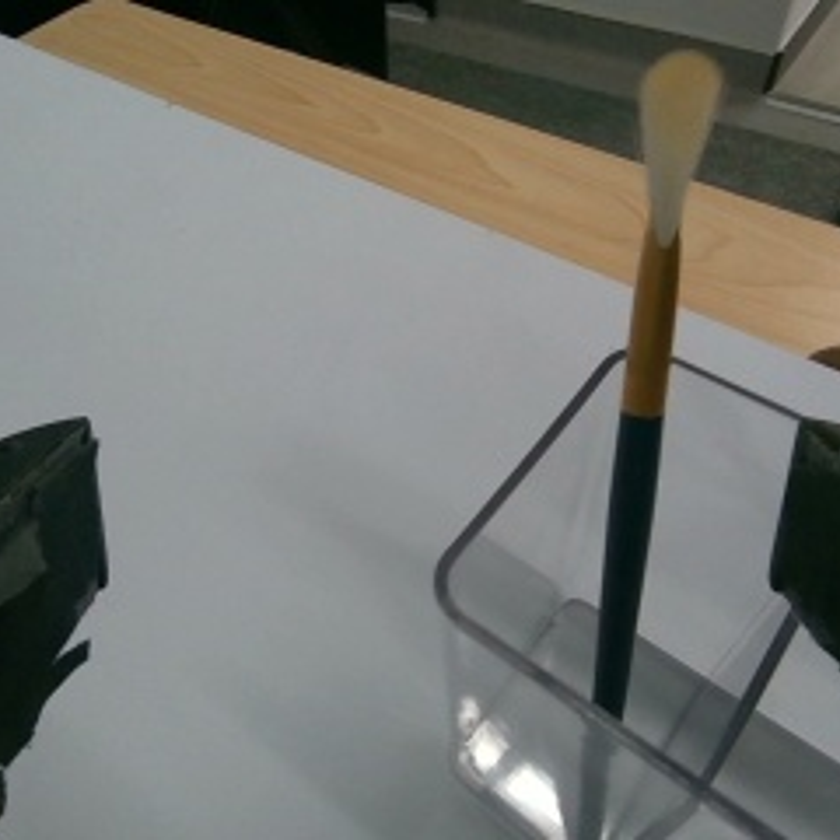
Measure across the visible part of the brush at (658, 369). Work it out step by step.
Actual span ≈ 9.9 cm
Endpoints: (639, 615), (683, 50)
Span in the image = sqrt((683 - 639)^2 + (615 - 50)^2) = 567 px
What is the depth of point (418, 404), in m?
0.261
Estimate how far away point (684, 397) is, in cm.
13.3
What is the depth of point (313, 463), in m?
0.251
